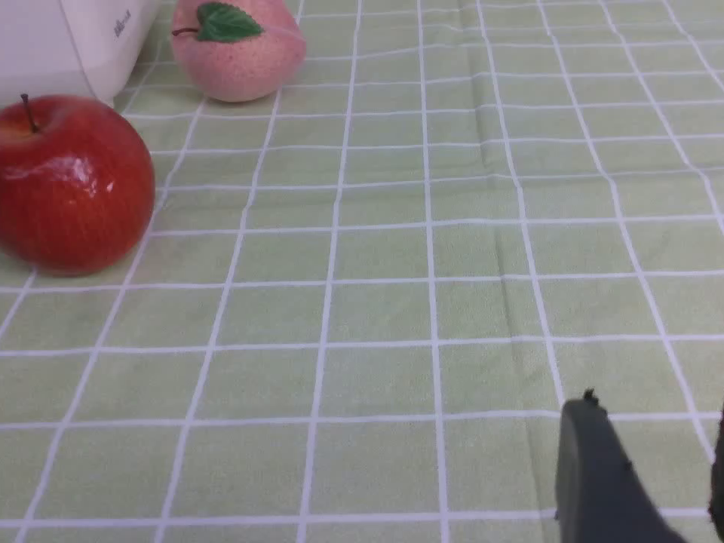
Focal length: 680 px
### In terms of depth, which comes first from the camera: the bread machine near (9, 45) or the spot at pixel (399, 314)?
spot at pixel (399, 314)

